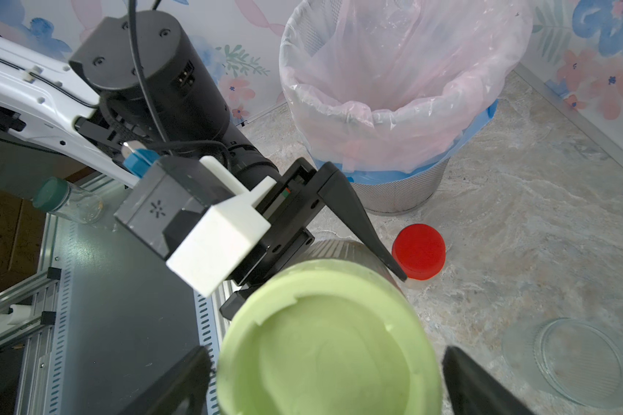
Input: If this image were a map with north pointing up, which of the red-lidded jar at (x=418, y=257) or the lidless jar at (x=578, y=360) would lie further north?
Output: The red-lidded jar.
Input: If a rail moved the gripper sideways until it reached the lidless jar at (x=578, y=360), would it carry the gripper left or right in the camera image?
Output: Right.
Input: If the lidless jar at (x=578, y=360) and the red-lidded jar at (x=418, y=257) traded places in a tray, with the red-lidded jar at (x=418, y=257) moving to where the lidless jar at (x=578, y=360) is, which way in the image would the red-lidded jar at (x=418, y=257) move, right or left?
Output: Right.
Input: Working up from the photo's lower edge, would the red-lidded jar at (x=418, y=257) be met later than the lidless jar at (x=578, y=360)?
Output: Yes.
